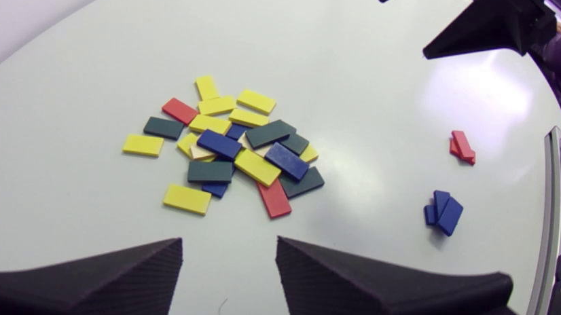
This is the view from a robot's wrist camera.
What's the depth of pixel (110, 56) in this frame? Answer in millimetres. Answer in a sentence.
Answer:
From where the picture was taken, pixel (110, 56) is about 385 millimetres away.
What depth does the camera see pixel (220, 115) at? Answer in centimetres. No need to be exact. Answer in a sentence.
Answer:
The distance between the lens and pixel (220, 115) is 34 centimetres.
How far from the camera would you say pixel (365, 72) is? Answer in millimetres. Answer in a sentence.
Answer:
Relative to the camera, pixel (365, 72) sits at a depth of 420 millimetres.
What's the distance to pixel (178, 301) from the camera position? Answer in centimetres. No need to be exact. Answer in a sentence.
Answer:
Along the camera's viewing axis, pixel (178, 301) is 23 centimetres out.
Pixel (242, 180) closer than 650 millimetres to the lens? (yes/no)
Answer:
Yes.
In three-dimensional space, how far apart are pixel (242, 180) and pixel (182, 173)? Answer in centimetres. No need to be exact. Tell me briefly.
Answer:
Straight-line distance, pixel (242, 180) to pixel (182, 173): 6 centimetres.
